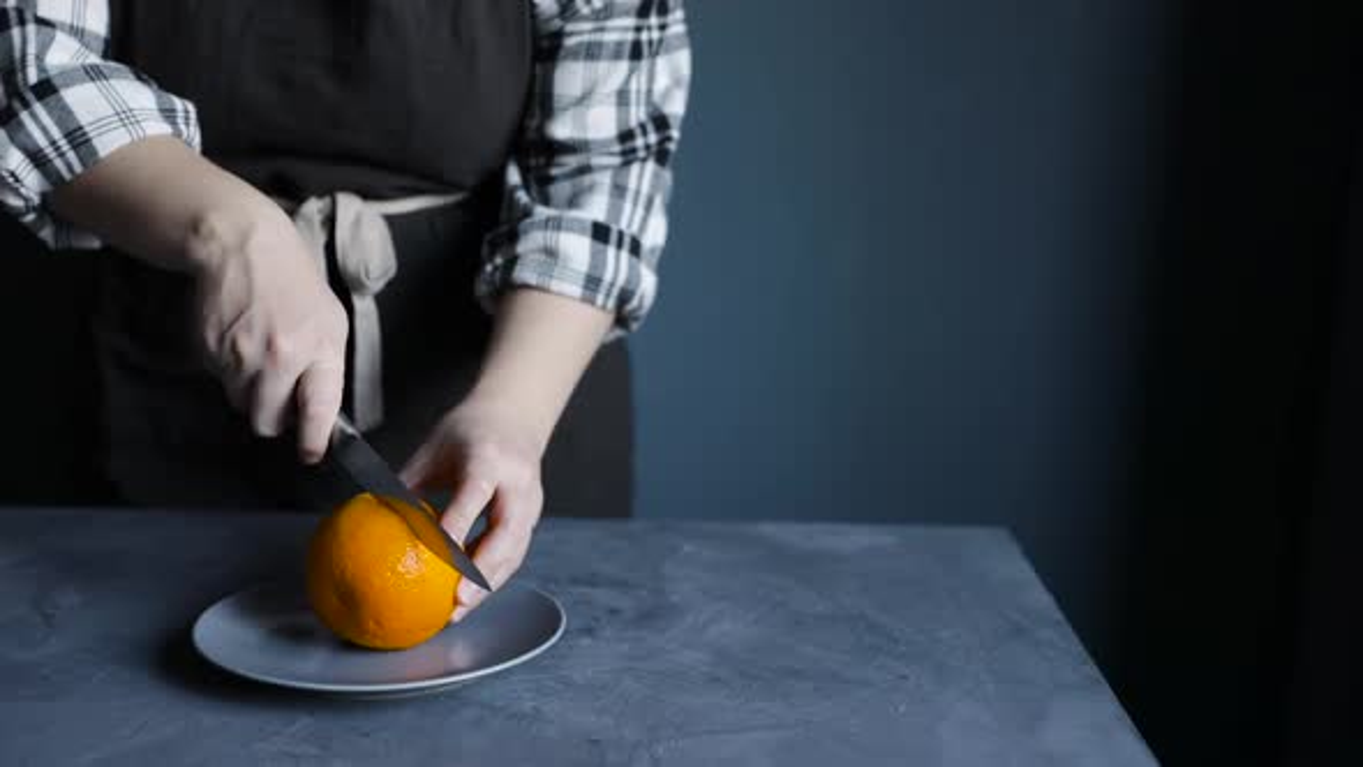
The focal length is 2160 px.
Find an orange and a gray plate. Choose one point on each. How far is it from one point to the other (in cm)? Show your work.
Orange: pixel (380, 574), depth ≈ 113.3 cm
Gray plate: pixel (347, 668), depth ≈ 113.8 cm
Offset in the image plane ≈ 5.3 cm
Depth offset = 113.8 - 113.3 = 0.5 cm
Straight-line distance = sqrt(offset in the image plane^2 + depth offset^2) = sqrt(5.3^2 + 0.5^2) = 5.3 cm
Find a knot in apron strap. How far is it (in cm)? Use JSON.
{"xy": [361, 276], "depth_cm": 148.6}
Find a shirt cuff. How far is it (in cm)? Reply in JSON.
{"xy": [571, 266], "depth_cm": 143.4}
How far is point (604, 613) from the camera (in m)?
1.249
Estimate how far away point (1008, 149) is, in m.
1.967
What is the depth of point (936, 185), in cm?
198.1
